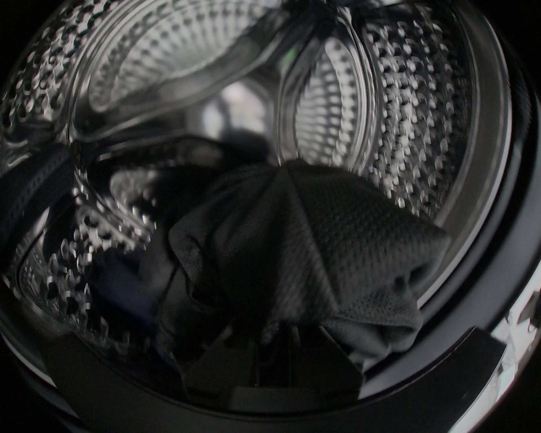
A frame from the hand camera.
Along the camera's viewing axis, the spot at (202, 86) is 10.5 cm out.
